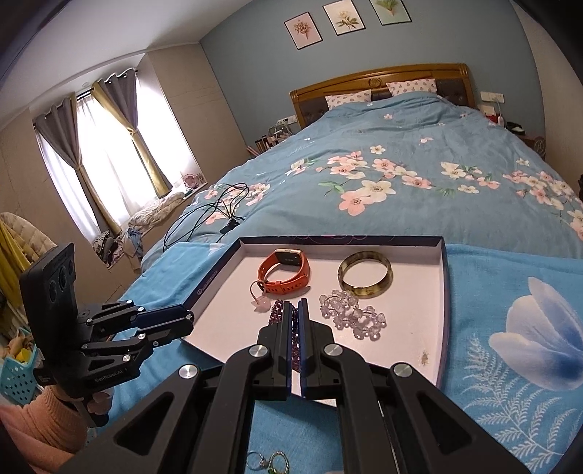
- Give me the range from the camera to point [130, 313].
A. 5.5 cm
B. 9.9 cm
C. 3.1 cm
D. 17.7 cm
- D.
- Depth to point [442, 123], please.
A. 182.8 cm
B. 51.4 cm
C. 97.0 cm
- C.
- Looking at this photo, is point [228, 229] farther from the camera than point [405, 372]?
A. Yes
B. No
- A.
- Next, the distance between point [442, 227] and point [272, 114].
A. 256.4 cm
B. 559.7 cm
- A.
